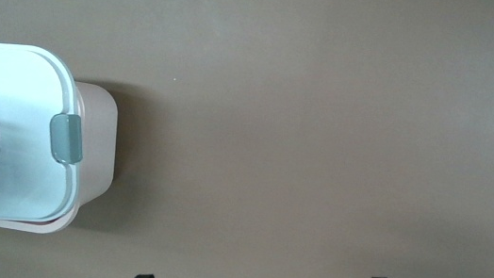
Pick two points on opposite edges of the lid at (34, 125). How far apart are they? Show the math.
Physical span ≈ 23.3 cm
Opposite edges: (34, 47), (34, 220)
Apparent span = 220 − 47 = 173 px
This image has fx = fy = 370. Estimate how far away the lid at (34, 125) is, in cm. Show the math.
Distance from the camera = focal length × physical span ÷ apparent span = 370 × 23.3 ÷ 173 = 49.8 cm
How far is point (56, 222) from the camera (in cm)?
50.8
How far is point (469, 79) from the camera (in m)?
0.574
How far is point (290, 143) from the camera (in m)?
0.615
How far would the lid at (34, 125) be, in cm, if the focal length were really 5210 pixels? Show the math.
Distance from the camera = focal length × physical span ÷ apparent span = 5210 × 23.3 ÷ 173 = 701.7 cm
